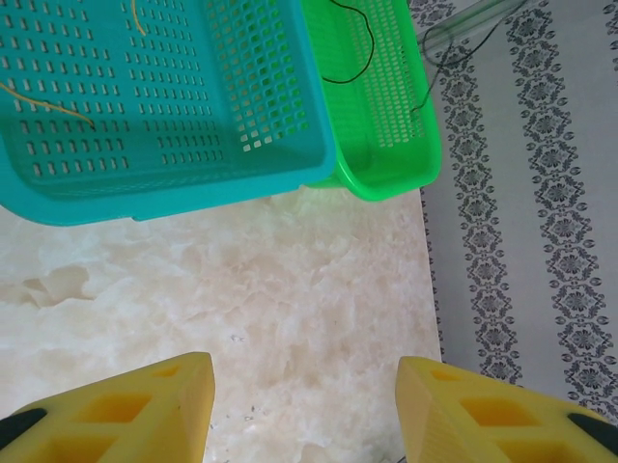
The distance from the camera to pixel (450, 391) is 7.2 cm.
The distance from the camera to pixel (131, 262) is 30.6 cm.
The distance from the camera to pixel (397, 446) is 53.2 cm.
The distance from the camera to pixel (185, 84) is 36.2 cm.
The distance from the camera to pixel (429, 388) is 7.4 cm.
The distance from the camera to pixel (604, 179) is 58.4 cm.
